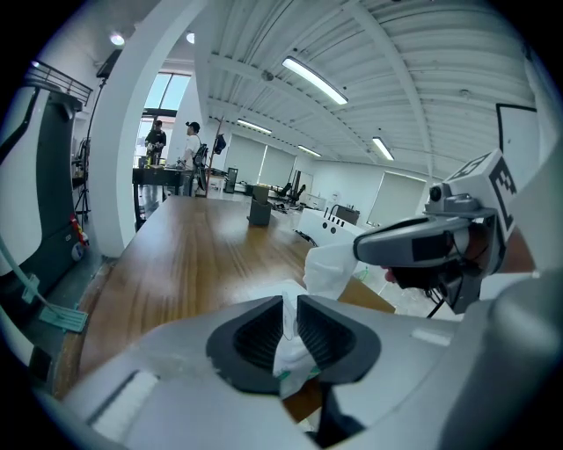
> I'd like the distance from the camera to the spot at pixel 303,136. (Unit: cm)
410.9
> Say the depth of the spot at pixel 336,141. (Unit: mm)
3813
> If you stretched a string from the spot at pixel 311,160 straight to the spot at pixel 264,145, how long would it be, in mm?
2088
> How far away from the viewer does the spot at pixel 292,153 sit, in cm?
527.0
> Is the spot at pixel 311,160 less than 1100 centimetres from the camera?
Yep
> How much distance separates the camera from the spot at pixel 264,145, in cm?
472.8
